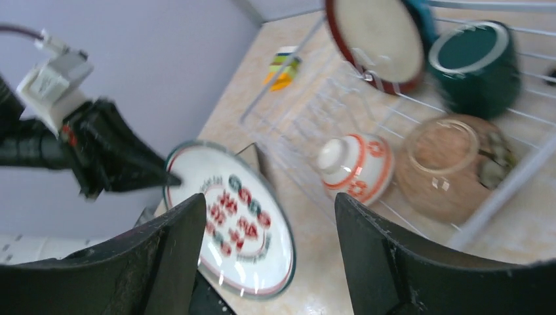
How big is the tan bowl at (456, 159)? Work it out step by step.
Physical size ≈ 11.8 cm
Opposite edges: (412, 206), (488, 122)
Size in pixels = √((488 − 412)² + (206 − 122)²) = 113 px
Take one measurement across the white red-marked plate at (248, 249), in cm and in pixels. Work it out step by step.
Physical size ≈ 18.3 cm
Opposite edges: (189, 142), (271, 296)
Size in pixels = √((271 − 189)² + (296 − 142)²) = 174 px
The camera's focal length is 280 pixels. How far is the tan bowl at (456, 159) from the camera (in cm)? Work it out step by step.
Distance from the camera = focal length × physical size / size in pixels = 280 × 11.8 / 113 = 29.2 cm
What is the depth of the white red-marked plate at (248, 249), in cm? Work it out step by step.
Distance from the camera = focal length × physical size / size in pixels = 280 × 18.3 / 174 = 29.4 cm
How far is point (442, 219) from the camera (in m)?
0.313
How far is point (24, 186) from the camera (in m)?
0.682
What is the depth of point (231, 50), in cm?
94.5
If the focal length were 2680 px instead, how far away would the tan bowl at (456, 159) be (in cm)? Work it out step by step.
Distance from the camera = focal length × physical size / size in pixels = 2680 × 11.8 / 113 = 279.9 cm
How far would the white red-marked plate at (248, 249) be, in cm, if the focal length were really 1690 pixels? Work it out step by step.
Distance from the camera = focal length × physical size / size in pixels = 1690 × 18.3 / 174 = 177.7 cm
